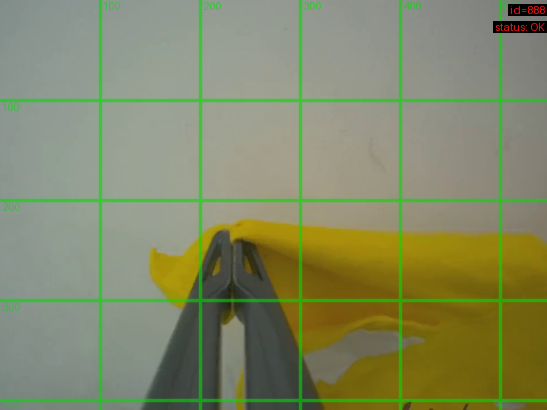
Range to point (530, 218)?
About 0.224 m.

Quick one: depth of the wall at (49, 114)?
Approximately 0.247 m.

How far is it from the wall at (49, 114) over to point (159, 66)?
It's about 0.120 m.

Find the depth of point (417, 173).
0.226 m from the camera.

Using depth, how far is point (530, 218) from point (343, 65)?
Around 0.188 m.

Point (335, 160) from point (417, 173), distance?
Roughly 0.062 m.

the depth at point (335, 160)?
It's 0.245 m away.

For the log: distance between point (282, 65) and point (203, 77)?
Looks like 0.073 m.

